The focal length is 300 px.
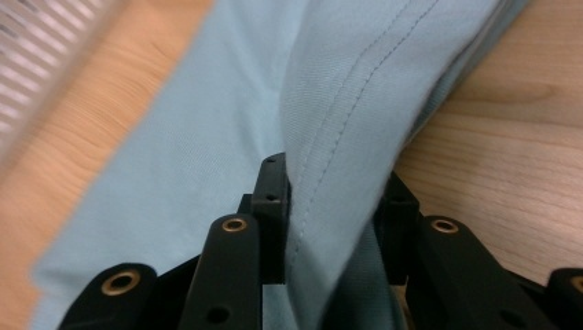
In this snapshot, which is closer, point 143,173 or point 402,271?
point 402,271

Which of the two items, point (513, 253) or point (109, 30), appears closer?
point (513, 253)

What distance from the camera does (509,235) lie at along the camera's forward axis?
97mm

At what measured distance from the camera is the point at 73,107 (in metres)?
0.275

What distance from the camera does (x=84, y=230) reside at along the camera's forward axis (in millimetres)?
190

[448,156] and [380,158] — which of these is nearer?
[380,158]

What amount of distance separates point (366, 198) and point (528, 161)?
0.245 feet

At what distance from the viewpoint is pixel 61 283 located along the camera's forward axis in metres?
0.180

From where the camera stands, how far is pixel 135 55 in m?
0.264

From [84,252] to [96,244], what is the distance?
1.1 centimetres

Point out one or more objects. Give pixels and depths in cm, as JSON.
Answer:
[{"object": "folded light-blue cloth", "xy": [356, 88], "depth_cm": 7.6}]

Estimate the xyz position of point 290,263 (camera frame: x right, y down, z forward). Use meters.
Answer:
(0.000, 0.025, 0.075)

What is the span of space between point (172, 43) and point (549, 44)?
0.794 feet

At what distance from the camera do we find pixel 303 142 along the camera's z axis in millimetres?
84

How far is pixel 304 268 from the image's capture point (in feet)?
0.236

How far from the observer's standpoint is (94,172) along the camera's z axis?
0.217 metres

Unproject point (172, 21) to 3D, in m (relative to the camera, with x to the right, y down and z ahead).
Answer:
(-0.104, -0.126, 0.260)

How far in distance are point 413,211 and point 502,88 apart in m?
0.080
